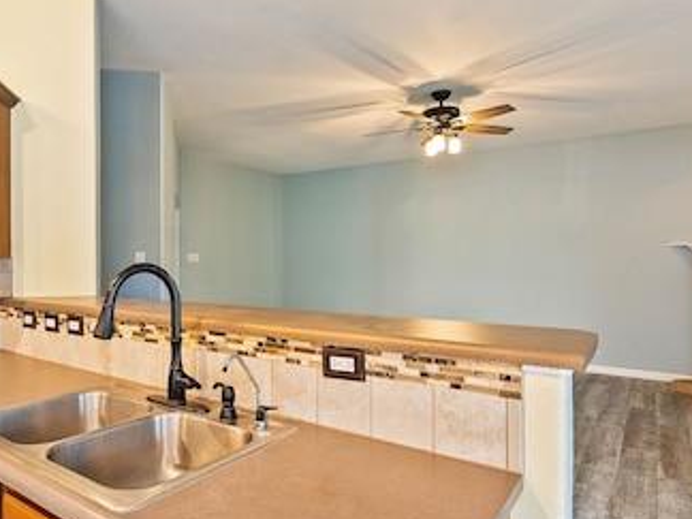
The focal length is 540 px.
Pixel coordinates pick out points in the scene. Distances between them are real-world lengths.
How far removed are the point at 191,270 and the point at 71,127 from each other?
13.2ft

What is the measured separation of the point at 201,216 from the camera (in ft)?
21.6

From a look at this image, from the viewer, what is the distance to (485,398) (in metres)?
1.21

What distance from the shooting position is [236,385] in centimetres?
150

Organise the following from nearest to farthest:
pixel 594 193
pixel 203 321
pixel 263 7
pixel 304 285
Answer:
pixel 203 321
pixel 263 7
pixel 594 193
pixel 304 285

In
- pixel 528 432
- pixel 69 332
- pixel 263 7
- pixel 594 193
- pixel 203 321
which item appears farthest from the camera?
pixel 594 193

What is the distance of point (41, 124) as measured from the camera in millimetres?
2470

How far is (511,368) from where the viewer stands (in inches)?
46.6

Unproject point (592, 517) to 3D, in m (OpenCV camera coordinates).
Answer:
(1.19, 1.30, 2.91)

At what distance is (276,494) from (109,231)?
2861 mm

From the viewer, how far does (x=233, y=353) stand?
4.96 ft

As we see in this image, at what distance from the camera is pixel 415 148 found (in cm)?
652

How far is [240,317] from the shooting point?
1.59 metres

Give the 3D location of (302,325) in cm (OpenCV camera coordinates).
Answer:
(-13, 18, 142)

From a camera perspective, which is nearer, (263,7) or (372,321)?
(372,321)

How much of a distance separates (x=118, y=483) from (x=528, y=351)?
1040mm

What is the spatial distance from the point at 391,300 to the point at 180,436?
19.7 feet

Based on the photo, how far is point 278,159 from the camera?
6.87 m

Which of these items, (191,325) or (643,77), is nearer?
(191,325)

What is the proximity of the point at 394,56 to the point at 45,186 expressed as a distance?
2.32m

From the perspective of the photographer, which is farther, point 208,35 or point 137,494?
point 208,35

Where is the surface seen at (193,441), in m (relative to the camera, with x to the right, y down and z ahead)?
(-0.42, 0.49, 1.39)

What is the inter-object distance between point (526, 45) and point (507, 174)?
126 inches
